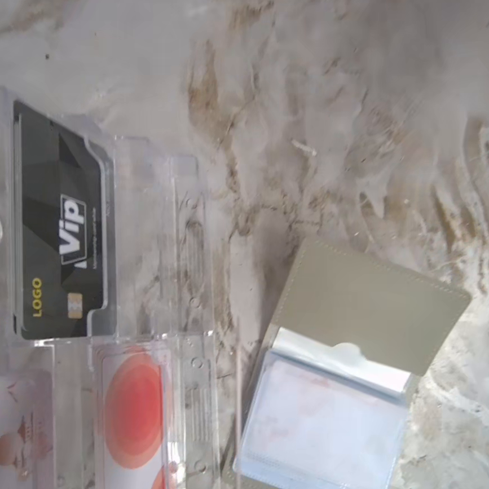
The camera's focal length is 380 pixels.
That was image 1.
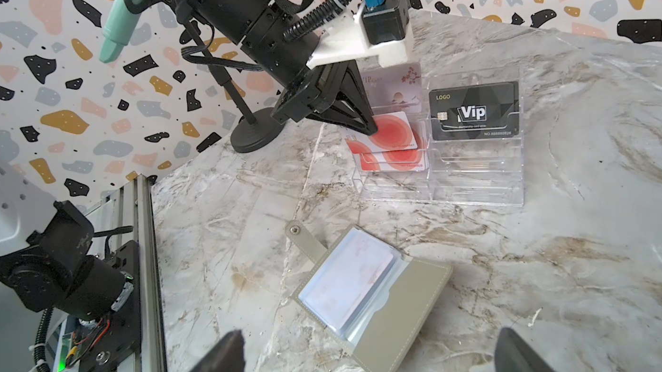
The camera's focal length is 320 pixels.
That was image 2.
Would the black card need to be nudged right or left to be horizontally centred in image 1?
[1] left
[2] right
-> [2]
